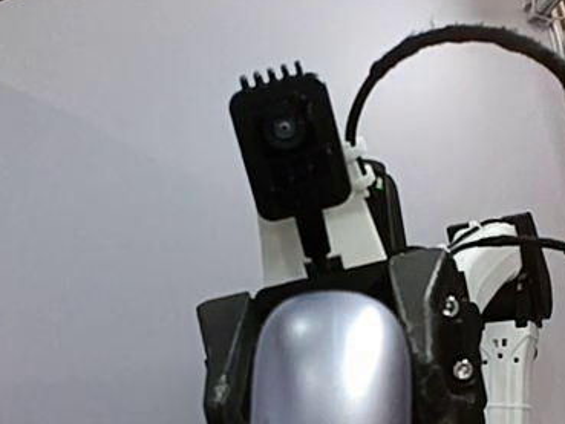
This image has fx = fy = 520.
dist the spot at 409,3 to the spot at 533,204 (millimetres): 336
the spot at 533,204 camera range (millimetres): 656
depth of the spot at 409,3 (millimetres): 692
